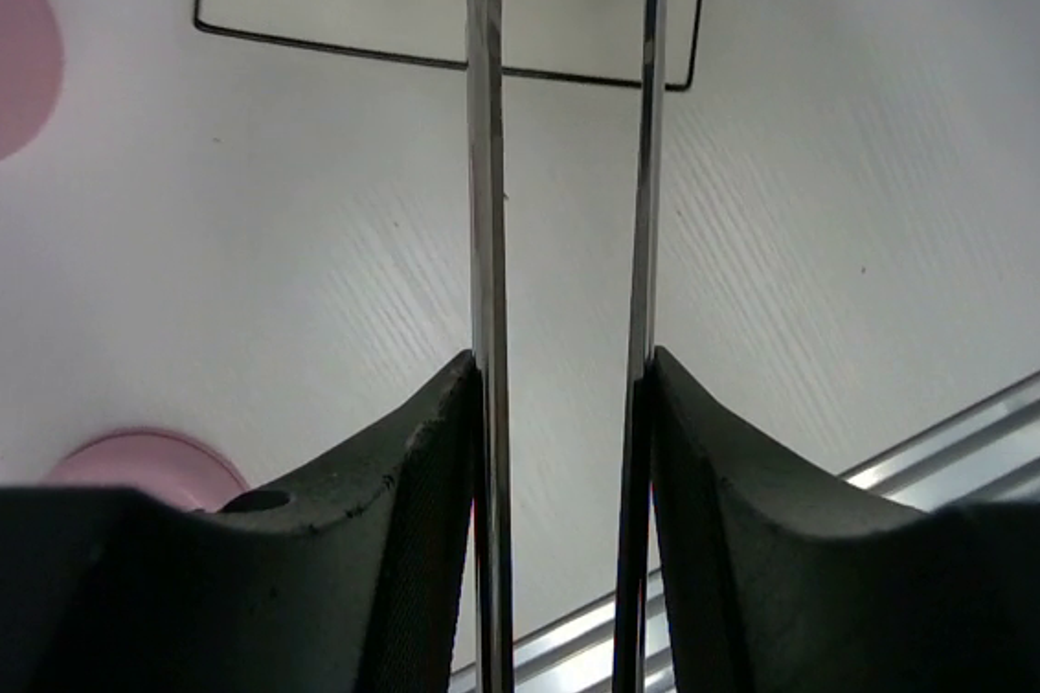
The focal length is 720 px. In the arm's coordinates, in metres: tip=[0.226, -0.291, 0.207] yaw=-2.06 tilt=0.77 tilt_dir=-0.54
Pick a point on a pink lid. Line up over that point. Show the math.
Pink lid: at (13, 35)
Spot straight below the gripper: (541, 265)
Error right in the image ≈ -0.219 m
Error up in the image ≈ 0.100 m
Image right, in the arm's axes = (cos(yaw), sin(yaw)) = (cos(-2.06), sin(-2.06)) = (-0.470, -0.883)
Image up, in the arm's axes = (-sin(yaw), cos(yaw)) = (0.883, -0.470)
Move = error right × image right + error up × image up = -0.219 × (-0.470, -0.883) + 0.100 × (0.883, -0.470) = (0.191, 0.146) m
Target = tip + move = (0.226, -0.291) + (0.191, 0.146) = (0.417, -0.145) m
Length of the move = √(0.191² + 0.146²) = 0.240 m
Lined up to begin with (within 0.02 m)? 0.240 ≥ 0.02, so no
